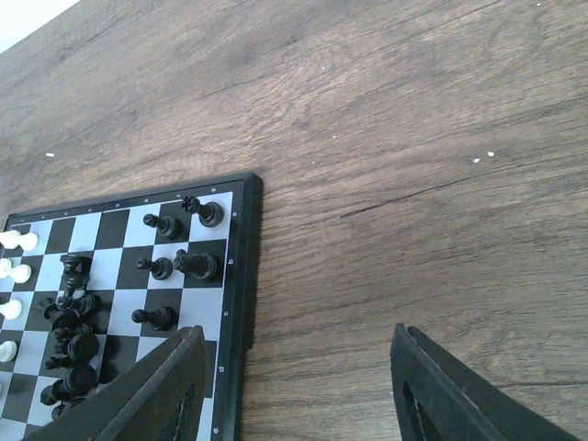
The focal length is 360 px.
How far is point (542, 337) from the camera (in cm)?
16.3
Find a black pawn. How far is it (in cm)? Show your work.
Position in the image: (162, 319)
Edge pixels: (131, 318), (175, 318)
Span in pixels = 175 - 131 = 44 px
Physical span ≈ 2.7 cm
Distance = focal length * physical span / span in pixels = 360 * 2.7 / 44 = 22.1 cm
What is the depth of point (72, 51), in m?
0.44
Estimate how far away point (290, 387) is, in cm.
20.4
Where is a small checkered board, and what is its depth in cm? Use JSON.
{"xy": [105, 230], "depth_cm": 28.6}
